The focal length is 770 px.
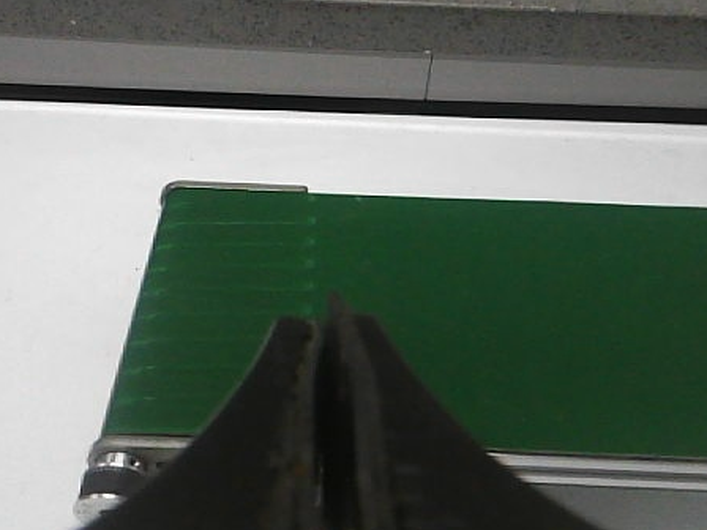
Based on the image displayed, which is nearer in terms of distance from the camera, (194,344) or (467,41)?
(194,344)

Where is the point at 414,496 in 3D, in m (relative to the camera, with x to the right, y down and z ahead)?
(0.005, 0.021, 0.073)

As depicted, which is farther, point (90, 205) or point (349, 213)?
point (90, 205)

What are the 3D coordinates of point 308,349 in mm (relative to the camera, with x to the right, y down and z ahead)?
(-6, 12, 109)

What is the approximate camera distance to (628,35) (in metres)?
0.54

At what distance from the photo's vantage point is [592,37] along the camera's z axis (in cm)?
53.8

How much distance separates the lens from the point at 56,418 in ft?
1.29

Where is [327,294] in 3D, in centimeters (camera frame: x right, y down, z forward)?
(-1.3, 1.4, 37.3)

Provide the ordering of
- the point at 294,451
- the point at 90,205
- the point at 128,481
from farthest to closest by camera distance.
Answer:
the point at 90,205
the point at 128,481
the point at 294,451

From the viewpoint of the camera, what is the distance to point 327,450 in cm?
11.1

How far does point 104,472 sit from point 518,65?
1.325 ft

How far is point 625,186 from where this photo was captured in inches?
21.36

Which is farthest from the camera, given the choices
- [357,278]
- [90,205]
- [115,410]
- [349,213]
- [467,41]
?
[467,41]

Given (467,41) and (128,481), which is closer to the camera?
(128,481)

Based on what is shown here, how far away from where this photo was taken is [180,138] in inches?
21.71

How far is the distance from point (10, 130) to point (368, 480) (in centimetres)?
54.0

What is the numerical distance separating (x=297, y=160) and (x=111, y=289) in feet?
0.54

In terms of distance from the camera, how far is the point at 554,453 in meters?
0.32

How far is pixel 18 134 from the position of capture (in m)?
0.54

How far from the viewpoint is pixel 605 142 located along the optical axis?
57.5 cm

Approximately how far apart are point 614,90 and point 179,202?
0.35 meters

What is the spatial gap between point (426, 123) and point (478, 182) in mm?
73

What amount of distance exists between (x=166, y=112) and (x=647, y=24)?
0.35 meters
